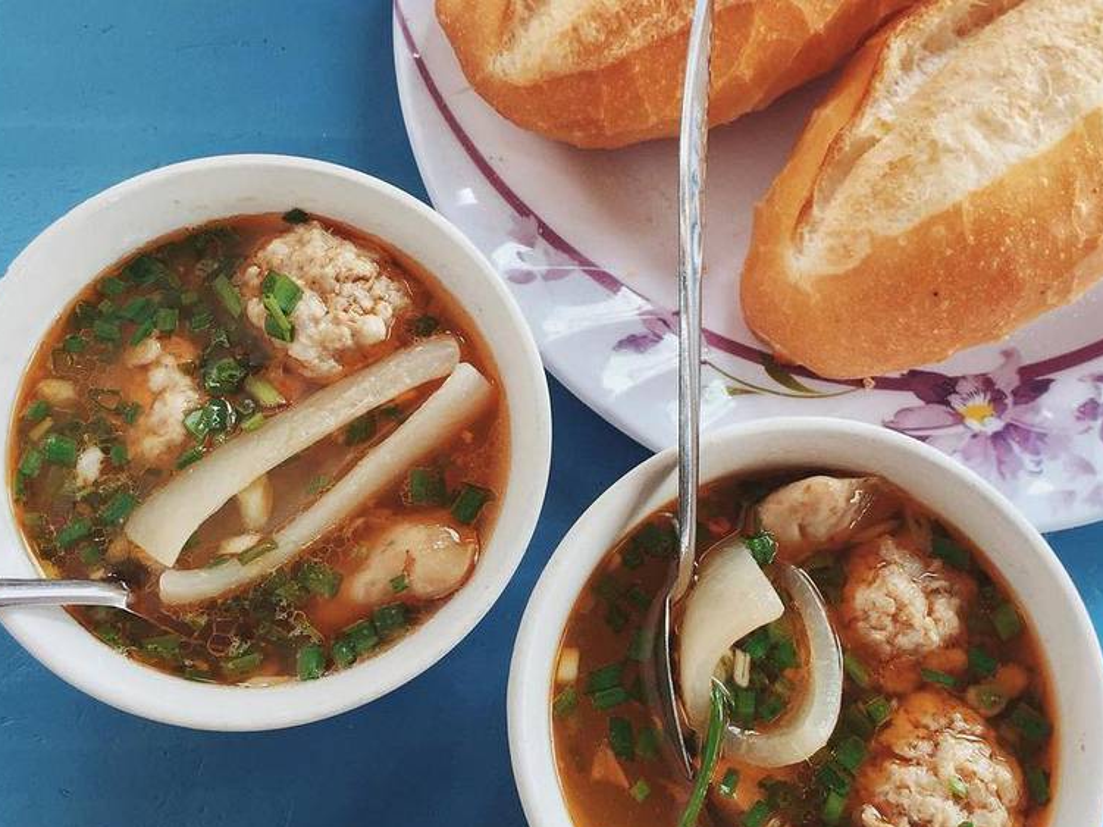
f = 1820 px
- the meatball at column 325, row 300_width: 3.1 cm
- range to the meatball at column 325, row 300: 38.6 cm
